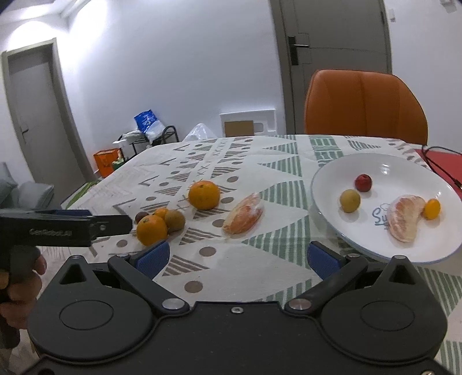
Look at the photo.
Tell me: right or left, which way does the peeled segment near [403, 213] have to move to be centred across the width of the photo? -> Left.
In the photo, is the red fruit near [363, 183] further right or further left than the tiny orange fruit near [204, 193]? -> Right.
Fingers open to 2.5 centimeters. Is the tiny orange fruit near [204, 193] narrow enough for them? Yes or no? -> No.
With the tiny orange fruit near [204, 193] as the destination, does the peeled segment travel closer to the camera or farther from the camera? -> Farther.
